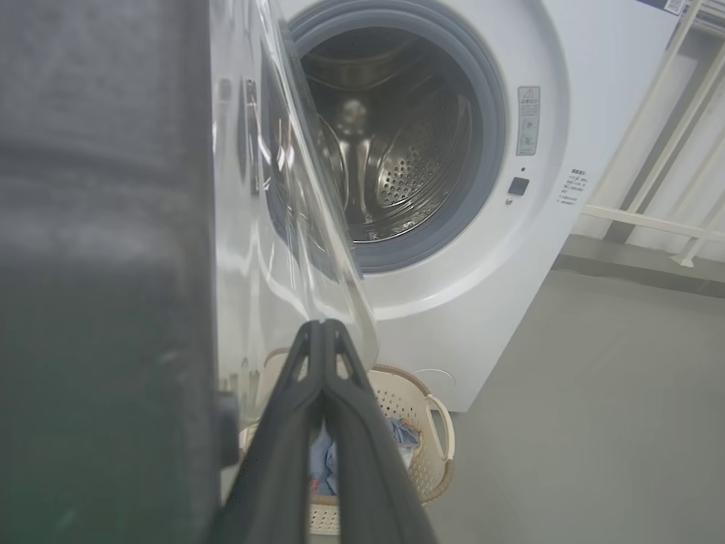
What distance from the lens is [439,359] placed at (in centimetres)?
64.1

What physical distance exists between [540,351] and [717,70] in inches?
36.34

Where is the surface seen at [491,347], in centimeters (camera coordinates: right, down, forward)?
(20.8, 12.2, 63.5)

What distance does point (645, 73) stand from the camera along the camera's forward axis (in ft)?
1.375

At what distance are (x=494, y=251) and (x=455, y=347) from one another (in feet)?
0.576

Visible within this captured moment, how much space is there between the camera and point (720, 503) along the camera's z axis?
692mm

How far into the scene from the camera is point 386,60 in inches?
16.63

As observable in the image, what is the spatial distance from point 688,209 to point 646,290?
1.004ft

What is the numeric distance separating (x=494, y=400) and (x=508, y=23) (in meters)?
0.673

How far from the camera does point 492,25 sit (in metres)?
0.391

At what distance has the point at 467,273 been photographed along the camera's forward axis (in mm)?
566

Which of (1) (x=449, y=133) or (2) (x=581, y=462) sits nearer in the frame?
(1) (x=449, y=133)

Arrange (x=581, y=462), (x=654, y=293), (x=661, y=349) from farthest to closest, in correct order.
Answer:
(x=654, y=293) > (x=661, y=349) > (x=581, y=462)

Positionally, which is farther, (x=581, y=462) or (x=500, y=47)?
(x=581, y=462)

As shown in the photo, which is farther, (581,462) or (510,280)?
(581,462)

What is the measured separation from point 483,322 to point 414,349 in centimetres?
11.5

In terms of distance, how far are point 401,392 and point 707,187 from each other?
4.391ft

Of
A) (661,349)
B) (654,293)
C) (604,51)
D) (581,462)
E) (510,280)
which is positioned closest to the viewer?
(604,51)

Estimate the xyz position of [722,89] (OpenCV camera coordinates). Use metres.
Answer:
(1.043, -0.528, 1.097)

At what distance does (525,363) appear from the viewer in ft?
3.047

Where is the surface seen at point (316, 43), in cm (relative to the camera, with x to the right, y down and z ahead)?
(-4.9, -24.2, 38.6)

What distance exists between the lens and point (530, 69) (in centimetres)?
41.9

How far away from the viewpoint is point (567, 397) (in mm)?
857
